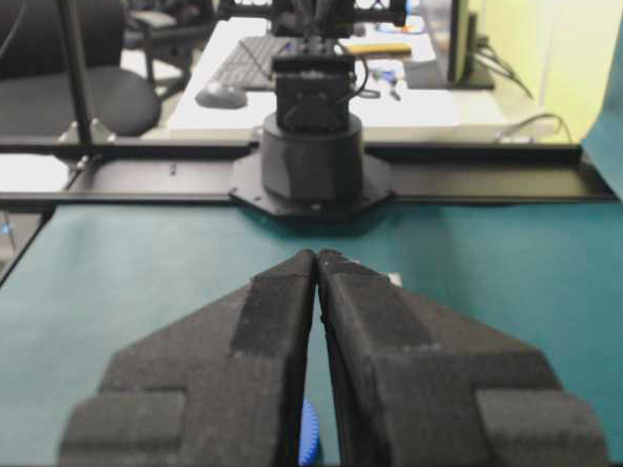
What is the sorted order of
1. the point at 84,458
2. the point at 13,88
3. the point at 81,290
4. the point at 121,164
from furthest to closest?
1. the point at 13,88
2. the point at 121,164
3. the point at 81,290
4. the point at 84,458

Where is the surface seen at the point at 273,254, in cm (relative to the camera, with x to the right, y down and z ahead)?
(-3.5, 2.0, 63.4)

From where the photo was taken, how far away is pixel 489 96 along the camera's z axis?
117.9 cm

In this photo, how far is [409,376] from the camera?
0.283ft

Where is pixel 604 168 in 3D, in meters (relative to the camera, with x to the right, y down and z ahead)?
(0.333, -0.074, 0.771)

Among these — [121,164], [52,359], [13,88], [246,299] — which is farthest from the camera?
[13,88]

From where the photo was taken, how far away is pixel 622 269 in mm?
622

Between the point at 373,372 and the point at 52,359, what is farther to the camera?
the point at 52,359

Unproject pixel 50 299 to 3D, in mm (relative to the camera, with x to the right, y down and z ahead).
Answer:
(-218, 55, 567)

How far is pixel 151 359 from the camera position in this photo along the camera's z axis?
0.09 metres

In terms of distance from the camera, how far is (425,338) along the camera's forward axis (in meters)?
0.10

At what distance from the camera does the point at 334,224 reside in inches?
27.05

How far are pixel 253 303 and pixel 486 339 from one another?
4.0 centimetres

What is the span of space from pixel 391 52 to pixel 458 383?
135.7 cm

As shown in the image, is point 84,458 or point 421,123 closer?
point 84,458

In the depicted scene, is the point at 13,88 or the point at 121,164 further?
the point at 13,88

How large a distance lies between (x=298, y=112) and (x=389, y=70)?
0.64 metres

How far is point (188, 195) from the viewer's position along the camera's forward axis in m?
0.73

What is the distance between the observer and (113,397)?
0.08 metres

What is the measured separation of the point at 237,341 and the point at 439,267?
537mm

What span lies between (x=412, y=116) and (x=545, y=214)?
389 millimetres

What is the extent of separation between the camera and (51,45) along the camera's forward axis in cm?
211.8

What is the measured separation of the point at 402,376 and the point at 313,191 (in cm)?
60.9
